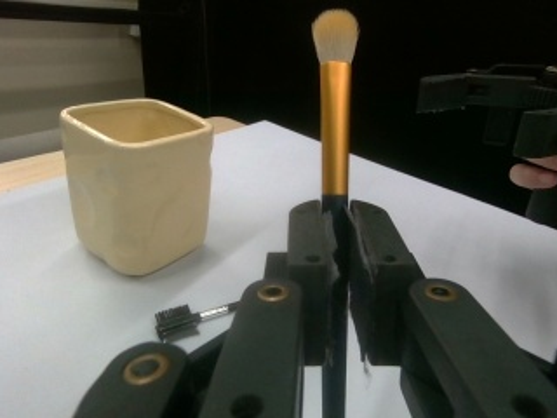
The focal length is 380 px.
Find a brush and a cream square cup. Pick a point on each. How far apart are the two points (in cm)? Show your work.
Brush: pixel (336, 25), depth ≈ 8.5 cm
Cream square cup: pixel (152, 169), depth ≈ 24.2 cm
Gap in the image plane ≈ 10.4 cm
Depth gap = 24.2 - 8.5 = 15.7 cm
Total distance = √(gap in the image plane² + depth gap²) = √(10.4² + 15.7²) = 18.8 cm
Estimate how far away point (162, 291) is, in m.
0.279
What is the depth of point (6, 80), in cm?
125.8
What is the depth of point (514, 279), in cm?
37.5
